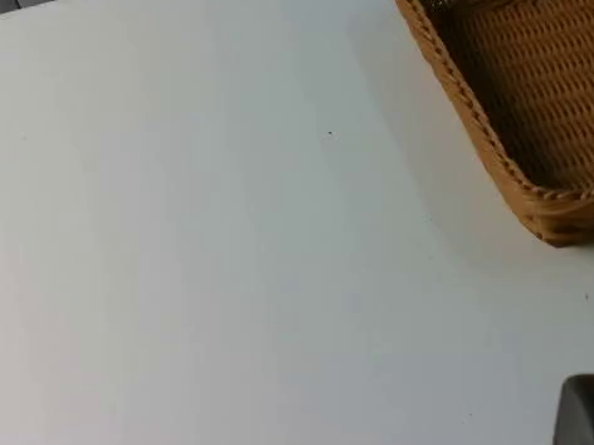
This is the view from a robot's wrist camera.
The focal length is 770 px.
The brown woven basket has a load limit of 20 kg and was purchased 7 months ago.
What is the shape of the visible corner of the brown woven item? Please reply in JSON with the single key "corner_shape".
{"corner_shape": "rounded"}
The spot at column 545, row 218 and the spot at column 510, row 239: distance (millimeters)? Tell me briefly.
Approximately 39 millimetres.
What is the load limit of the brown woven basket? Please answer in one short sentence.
The load limit of the brown woven basket is 20 kg.
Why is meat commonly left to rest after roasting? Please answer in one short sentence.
Resting allows the meat to retain more of its juices when it is carved.
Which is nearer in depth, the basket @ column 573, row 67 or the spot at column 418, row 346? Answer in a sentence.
The spot at column 418, row 346 is closer.
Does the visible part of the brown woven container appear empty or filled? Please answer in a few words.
It appears empty.
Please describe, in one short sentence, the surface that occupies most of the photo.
Most of the photo is occupied by a plain, smooth, white surface with a few tiny dark specks.
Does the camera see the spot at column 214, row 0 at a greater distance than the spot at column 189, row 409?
Yes
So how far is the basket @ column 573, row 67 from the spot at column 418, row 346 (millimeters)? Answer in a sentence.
That's roughly 267 millimetres.
